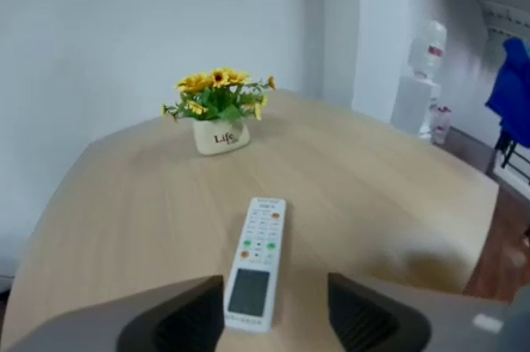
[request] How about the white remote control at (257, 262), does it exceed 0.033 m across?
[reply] yes
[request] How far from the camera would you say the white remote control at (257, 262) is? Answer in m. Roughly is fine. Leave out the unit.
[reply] 0.17
